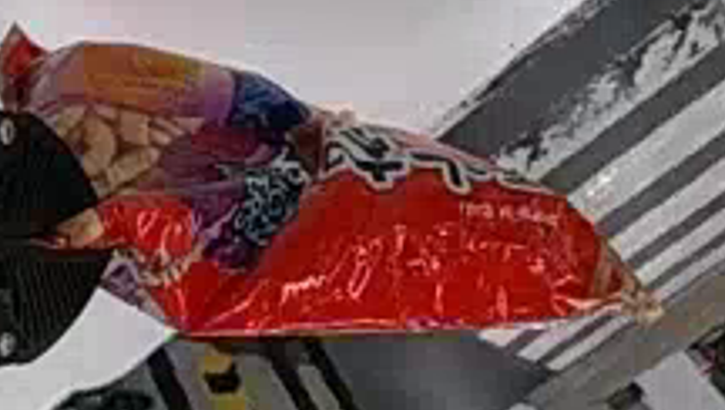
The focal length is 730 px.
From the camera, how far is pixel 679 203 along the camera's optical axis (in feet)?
12.86

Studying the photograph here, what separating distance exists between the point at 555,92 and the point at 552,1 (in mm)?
1845

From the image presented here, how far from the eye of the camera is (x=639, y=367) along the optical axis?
7367 mm

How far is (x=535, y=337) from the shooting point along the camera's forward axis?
185.09 inches

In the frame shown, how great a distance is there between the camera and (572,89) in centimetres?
232.5

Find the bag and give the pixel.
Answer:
(407, 243)

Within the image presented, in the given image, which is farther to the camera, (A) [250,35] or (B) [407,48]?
(B) [407,48]

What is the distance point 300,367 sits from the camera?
2990 millimetres

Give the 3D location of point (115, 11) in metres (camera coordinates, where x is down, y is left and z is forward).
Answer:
(-0.091, 0.117, 0.342)

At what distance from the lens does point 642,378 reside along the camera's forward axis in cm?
818.5

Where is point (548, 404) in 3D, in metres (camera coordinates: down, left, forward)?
(1.719, -1.589, 6.284)

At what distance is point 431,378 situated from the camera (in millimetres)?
4254

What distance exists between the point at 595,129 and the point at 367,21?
2.38m

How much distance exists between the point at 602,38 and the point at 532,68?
25.4 cm

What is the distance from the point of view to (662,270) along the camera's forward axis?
5.01 metres

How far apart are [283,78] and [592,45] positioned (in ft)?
6.27
